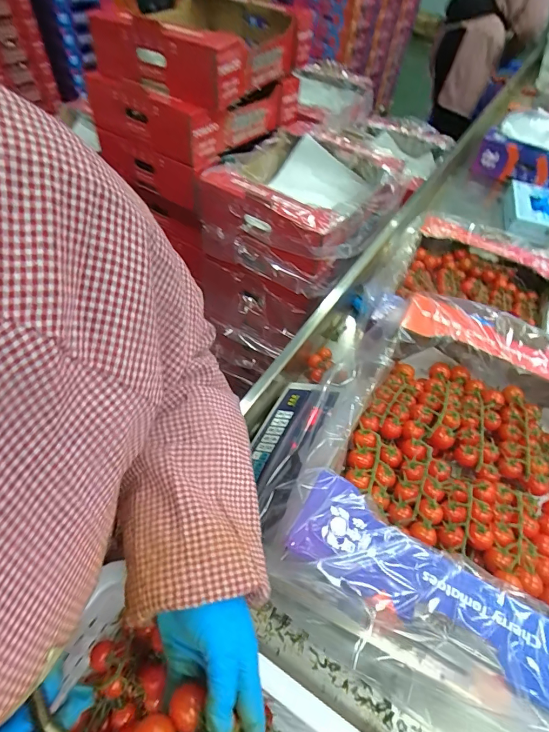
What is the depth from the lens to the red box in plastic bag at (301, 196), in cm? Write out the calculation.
Edge pixels: (212, 166), (390, 215)
Physical size parallel to the image plane ≈ 42.1 cm
Apparent size = sqrt((390 - 212)^2 + (215 - 166)^2) = 185 px
Focal length ≈ 410 px
Depth = focal length * physical size / apparent size = 410 * 42.1 / 185 = 93.3 cm
